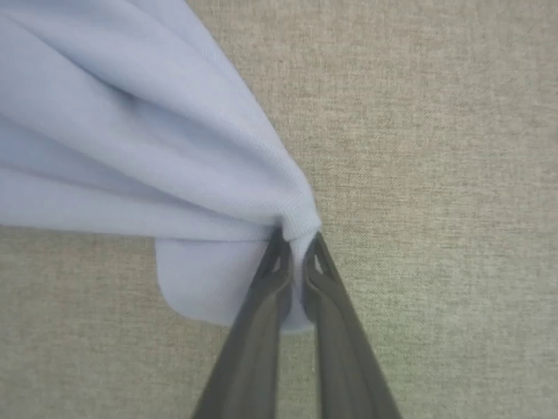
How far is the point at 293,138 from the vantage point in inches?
4.22

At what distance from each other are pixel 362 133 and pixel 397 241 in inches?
1.69

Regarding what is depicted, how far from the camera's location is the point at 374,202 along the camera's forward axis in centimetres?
10.7

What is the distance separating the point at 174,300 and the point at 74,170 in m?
0.06

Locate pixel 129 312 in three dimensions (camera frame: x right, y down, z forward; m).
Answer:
(-0.055, 0.038, 0.106)

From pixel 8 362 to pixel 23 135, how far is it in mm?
85

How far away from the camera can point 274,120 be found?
10.7 cm

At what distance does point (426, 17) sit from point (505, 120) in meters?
0.05

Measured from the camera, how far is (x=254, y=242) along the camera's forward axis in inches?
3.97

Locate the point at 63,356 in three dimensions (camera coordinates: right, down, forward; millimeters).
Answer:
(-80, 55, 106)

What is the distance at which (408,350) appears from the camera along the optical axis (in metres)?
0.10

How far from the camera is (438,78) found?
0.10m

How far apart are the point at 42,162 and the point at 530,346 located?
7.67 inches

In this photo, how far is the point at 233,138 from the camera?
0.303 ft

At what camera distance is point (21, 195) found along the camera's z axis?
0.10 m

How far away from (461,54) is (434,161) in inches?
1.69

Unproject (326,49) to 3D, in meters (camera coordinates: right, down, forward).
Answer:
(0.018, -0.060, 0.106)

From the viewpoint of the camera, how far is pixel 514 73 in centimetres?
10.5
